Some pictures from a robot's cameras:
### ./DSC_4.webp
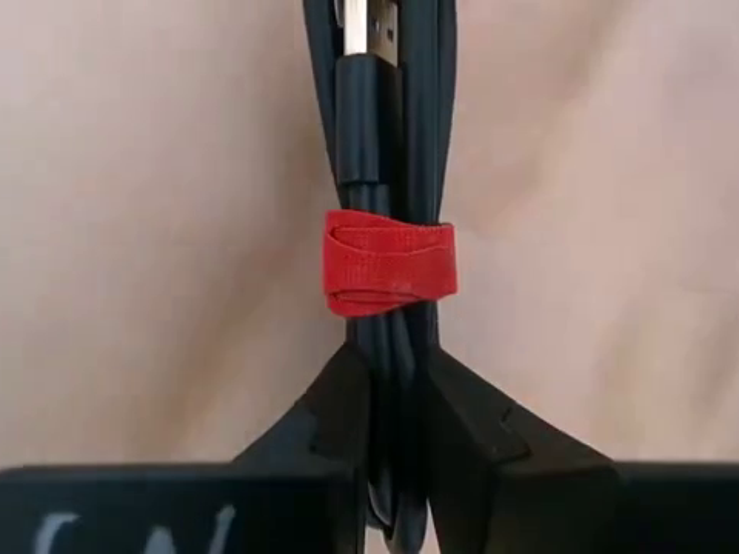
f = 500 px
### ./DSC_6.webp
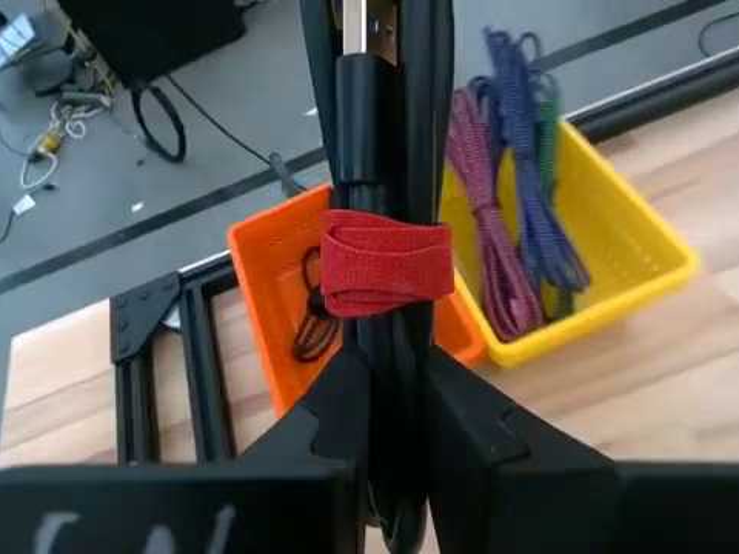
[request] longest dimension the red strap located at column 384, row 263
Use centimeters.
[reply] About 2.4 cm
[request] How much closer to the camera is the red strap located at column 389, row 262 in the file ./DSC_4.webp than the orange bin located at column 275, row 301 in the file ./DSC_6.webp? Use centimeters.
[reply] 26.0 cm
